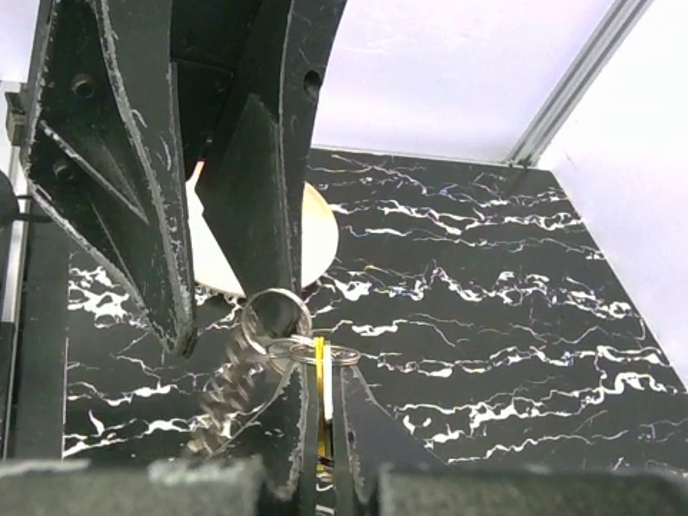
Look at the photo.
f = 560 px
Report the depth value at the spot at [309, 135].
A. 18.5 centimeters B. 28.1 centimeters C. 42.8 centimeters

A. 18.5 centimeters

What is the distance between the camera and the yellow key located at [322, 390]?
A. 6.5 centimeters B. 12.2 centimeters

B. 12.2 centimeters

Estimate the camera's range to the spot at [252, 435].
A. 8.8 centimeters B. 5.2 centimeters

A. 8.8 centimeters

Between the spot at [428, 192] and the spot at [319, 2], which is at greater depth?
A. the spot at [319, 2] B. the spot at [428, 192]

B. the spot at [428, 192]

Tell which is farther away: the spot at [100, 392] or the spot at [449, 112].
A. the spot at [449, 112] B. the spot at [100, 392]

A. the spot at [449, 112]

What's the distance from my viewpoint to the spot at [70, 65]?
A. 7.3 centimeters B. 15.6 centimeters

B. 15.6 centimeters

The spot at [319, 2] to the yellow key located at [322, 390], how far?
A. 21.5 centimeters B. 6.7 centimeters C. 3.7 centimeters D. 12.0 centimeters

D. 12.0 centimeters

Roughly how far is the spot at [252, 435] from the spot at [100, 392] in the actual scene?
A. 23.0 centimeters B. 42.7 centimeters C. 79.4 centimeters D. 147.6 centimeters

B. 42.7 centimeters

